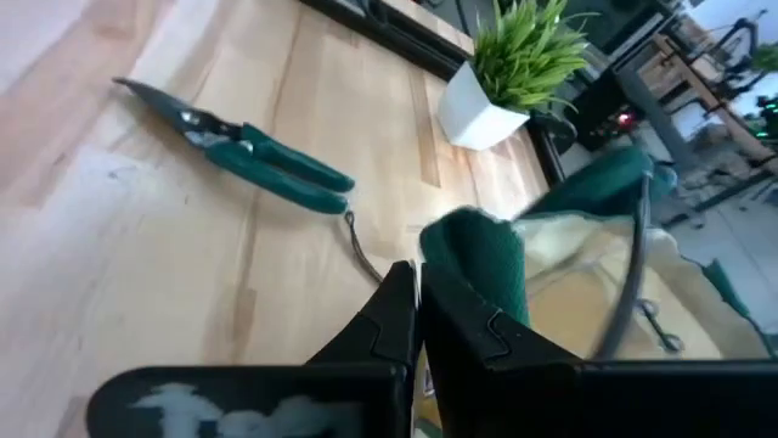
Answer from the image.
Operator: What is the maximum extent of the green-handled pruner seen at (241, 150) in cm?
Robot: 14.9 cm
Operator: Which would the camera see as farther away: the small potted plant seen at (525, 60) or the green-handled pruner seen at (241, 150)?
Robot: the small potted plant
